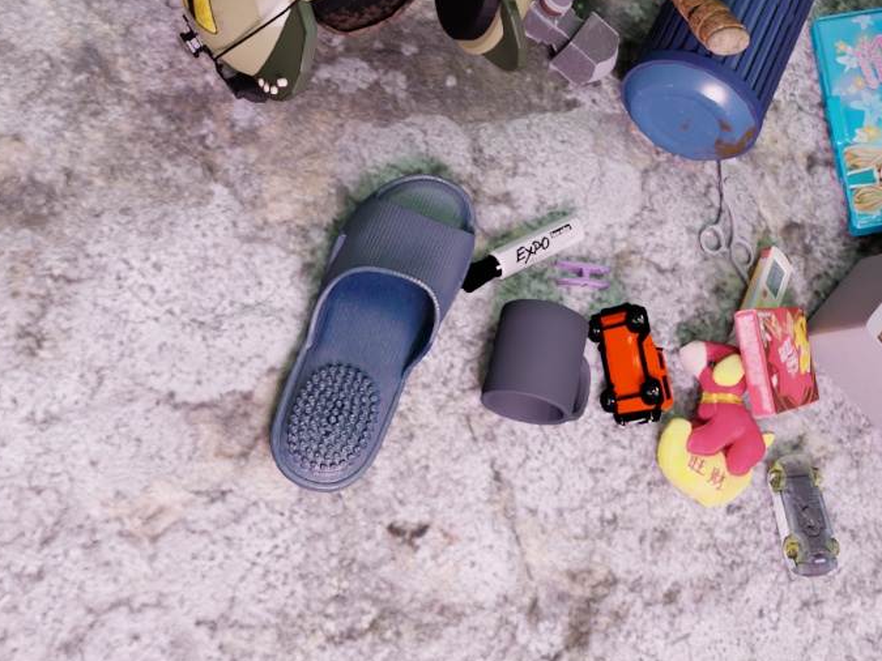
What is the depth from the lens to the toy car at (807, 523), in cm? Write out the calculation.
Edges: (788, 455), (819, 576)
True span parallel to the image plane: about 10.8 cm
Span in the image = sqrt((819 - 788)^2 + (576 - 455)^2) = 125 px
Focal length: about 1200 px
Distance from the camera = focal length * true span / span in the image = 1200 * 10.8 / 125 = 103.7 cm
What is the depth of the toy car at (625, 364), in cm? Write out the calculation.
Edges: (618, 305), (642, 423)
True span parallel to the image plane: about 9.9 cm
Span in the image = sqrt((642 - 618)^2 + (423 - 305)^2) = 120 px
Distance from the camera = focal length * true span / span in the image = 1200 * 9.9 / 120 = 99.0 cm
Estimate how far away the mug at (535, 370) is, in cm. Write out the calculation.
Edges: (535, 299), (535, 424)
True span parallel to the image plane: about 9.8 cm
Span in the image = 424 - 299 = 125 px
Distance from the camera = focal length * true span / span in the image = 1200 * 9.8 / 125 = 94.1 cm
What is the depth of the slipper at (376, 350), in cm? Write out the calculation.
Edges: (432, 176), (308, 488)
True span parallel to the image plane: about 24.3 cm
Span in the image = sqrt((432 - 308)^2 + (488 - 176)^2) = 336 px
Distance from the camera = focal length * true span / span in the image = 1200 * 24.3 / 336 = 86.8 cm
